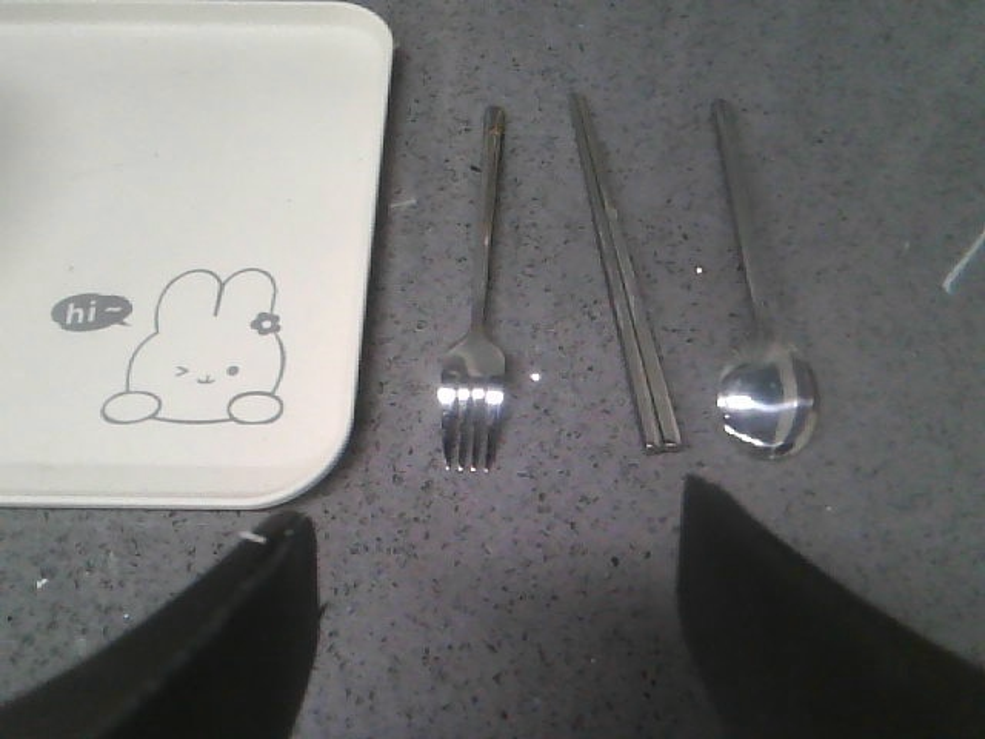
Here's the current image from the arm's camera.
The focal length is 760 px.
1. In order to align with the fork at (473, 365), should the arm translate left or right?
Left!
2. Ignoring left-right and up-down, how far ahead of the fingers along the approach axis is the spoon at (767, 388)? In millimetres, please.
About 172 mm along the axis.
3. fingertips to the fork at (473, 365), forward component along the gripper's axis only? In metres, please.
0.179 m.
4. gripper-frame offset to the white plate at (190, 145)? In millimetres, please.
In the gripper's frame, the offset from the fingertips to the white plate at (190, 145) is 144 mm to the left, 36 mm up and 268 mm forward.
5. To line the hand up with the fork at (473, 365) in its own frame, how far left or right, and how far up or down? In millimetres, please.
To center the fork at (473, 365) on the tool axis, the gripper moves 10 mm to the left and 39 mm down.
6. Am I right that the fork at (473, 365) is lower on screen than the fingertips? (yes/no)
No.
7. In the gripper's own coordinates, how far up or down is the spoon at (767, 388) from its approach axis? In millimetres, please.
For the arm to point straight at the spoon at (767, 388), its up/down shift in the end effector's frame is 45 mm down.
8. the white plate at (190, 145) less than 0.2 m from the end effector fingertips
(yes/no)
no
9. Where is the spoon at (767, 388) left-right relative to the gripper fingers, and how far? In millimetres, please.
103 mm to the right to line up with the spoon at (767, 388).
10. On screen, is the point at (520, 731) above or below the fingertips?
In the image, the point at (520, 731) is below the fingertips.
